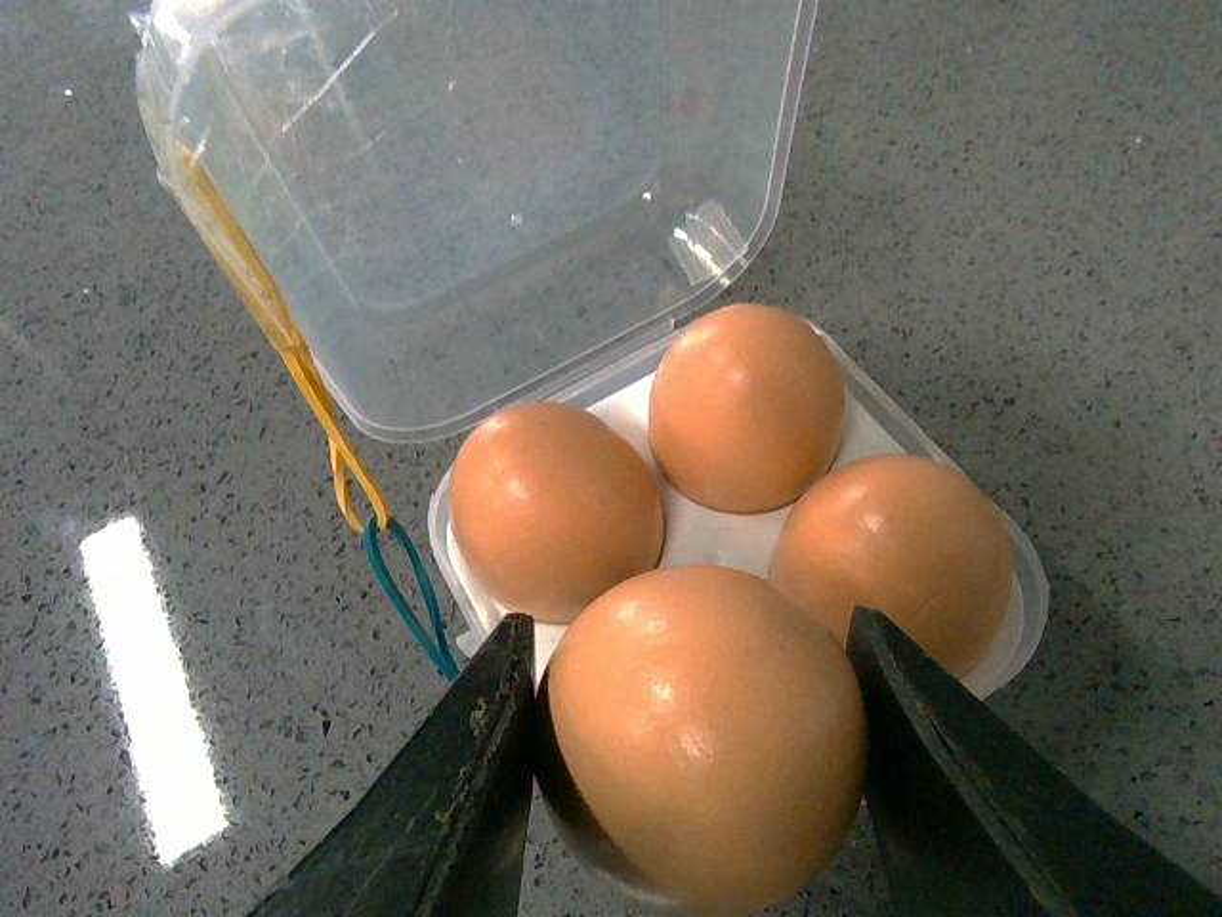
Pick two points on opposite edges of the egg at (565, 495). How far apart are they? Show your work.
True span ~ 4.1 cm
Edge pixels: (467, 561), (635, 449)
Span in the image = sqrt((635 - 467)**2 + (561 - 449)**2) = 202 px
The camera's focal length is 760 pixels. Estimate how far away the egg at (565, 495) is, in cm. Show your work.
Depth = focal length * true span / span in the image = 760 * 4.1 / 202 = 15.4 cm
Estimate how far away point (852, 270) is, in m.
0.240
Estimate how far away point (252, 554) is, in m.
0.210
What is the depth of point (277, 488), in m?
0.221
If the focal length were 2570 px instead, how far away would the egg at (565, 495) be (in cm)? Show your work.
Depth = focal length * true span / span in the image = 2570 * 4.1 / 202 = 52.2 cm
